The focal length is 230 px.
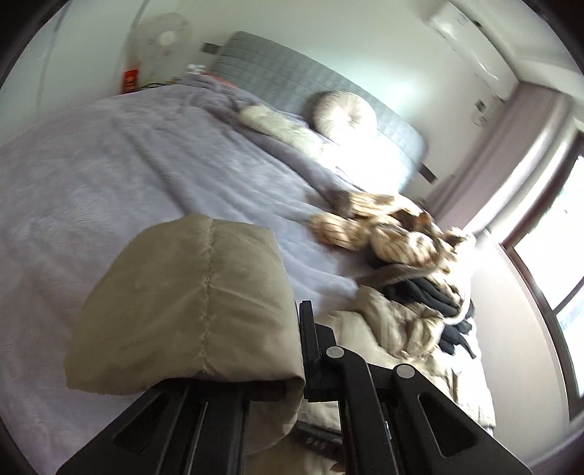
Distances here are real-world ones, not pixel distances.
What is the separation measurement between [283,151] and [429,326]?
2.499ft

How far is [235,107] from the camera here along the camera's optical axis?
2.957 feet

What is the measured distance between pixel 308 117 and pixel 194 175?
3.572ft

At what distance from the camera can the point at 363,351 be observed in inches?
13.41

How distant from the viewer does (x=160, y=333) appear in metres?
0.07

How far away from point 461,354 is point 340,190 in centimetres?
71.4

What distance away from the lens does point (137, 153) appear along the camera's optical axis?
437mm

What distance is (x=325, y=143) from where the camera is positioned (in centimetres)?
102.3

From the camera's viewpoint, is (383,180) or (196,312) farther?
(383,180)

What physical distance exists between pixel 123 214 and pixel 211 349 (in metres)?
0.38

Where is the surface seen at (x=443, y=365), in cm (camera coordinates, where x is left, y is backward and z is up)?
(-39.0, -43.0, -30.6)

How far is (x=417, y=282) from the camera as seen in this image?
503mm

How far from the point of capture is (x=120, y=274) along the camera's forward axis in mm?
86

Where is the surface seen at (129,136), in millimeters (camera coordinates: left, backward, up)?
(475, -462, 323)

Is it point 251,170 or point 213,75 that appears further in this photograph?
point 213,75

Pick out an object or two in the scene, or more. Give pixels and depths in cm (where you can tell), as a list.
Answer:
- fan [164, 40]
- grey headboard [292, 73]: 113.5 cm
- window [555, 256]

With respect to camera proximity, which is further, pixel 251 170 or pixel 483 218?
pixel 483 218

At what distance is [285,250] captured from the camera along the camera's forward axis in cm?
48.6
